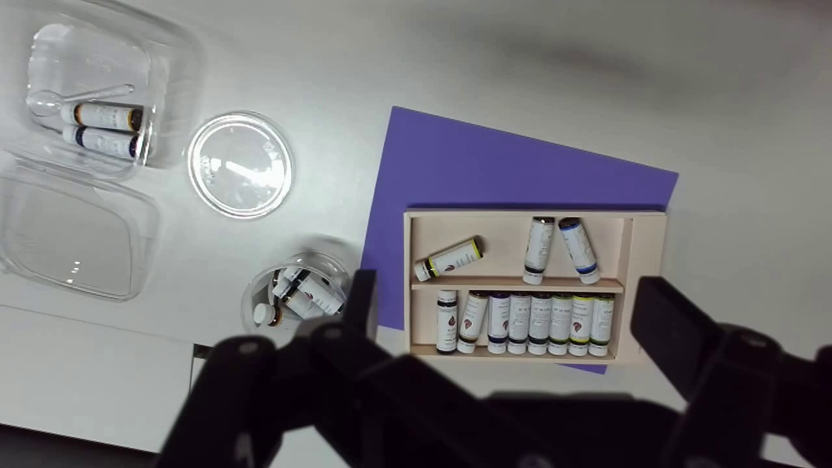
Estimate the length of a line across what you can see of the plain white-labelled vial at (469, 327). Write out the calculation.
Actual size ≈ 7.8 cm
Opposite edges: (463, 352), (479, 291)
Apparent size = sqrt((479 - 463)^2 + (352 - 291)^2) = 63 px
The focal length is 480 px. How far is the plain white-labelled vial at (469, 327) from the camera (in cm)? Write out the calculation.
Distance = focal length * actual size / apparent size = 480 * 7.8 / 63 = 59.4 cm
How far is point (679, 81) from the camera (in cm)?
51.3
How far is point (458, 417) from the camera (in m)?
0.081
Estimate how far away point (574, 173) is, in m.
0.536
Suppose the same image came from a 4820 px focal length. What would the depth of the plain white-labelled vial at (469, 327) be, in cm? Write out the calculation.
Distance = focal length * actual size / apparent size = 4820 * 7.8 / 63 = 596.8 cm
